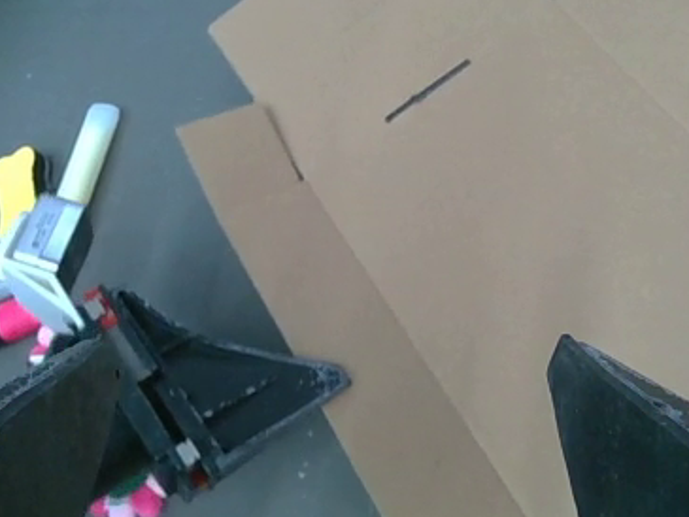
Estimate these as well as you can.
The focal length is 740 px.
farther one between the surface at (218,25) and the surface at (274,397): The surface at (218,25).
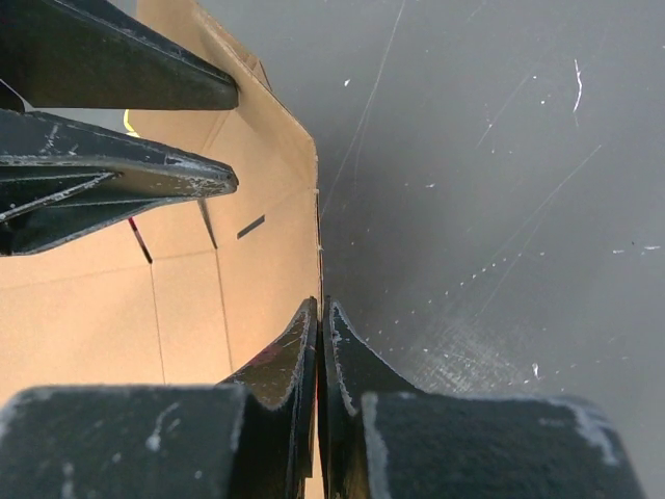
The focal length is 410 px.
farther one between the surface at (486,373) and the surface at (201,90): The surface at (486,373).
